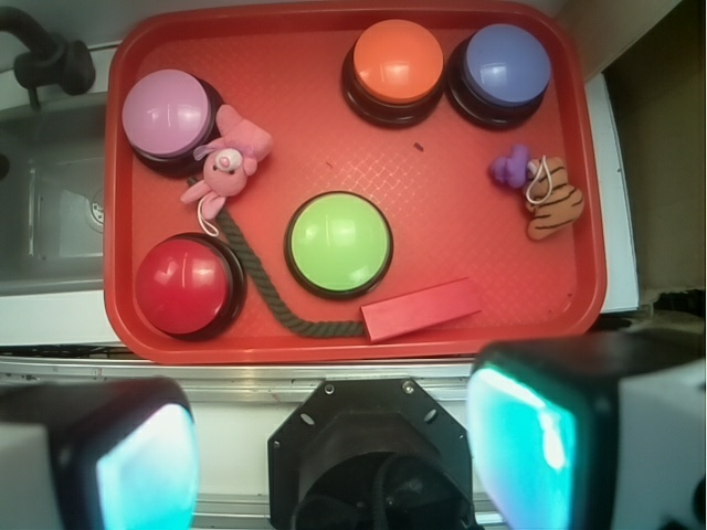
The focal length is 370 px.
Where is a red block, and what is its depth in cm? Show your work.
Position in the image: (421, 310)
Opposite edges: (366, 325), (478, 294)
Apparent span = sqrt((478 - 366)^2 + (325 - 294)^2) = 116 px
Physical span: about 9.2 cm
Distance = focal length * physical span / apparent span = 370 * 9.2 / 116 = 29.3 cm
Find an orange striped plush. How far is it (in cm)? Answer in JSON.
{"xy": [552, 198], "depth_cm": 27.8}
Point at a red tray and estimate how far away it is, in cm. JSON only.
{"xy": [120, 198], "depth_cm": 29.4}
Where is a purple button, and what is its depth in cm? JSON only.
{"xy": [506, 66], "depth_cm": 28.3}
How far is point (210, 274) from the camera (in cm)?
26.4
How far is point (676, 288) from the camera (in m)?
0.279
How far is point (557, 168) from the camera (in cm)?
27.5
